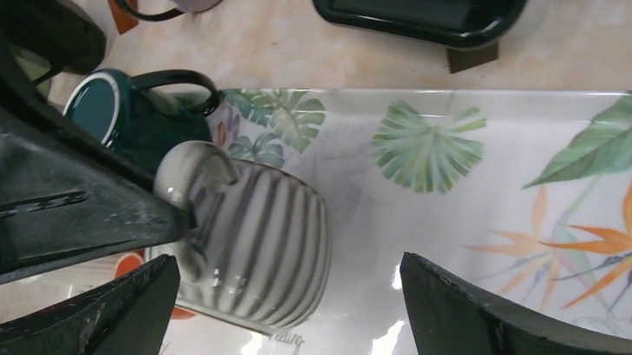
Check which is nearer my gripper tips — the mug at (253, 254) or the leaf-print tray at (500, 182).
The mug.
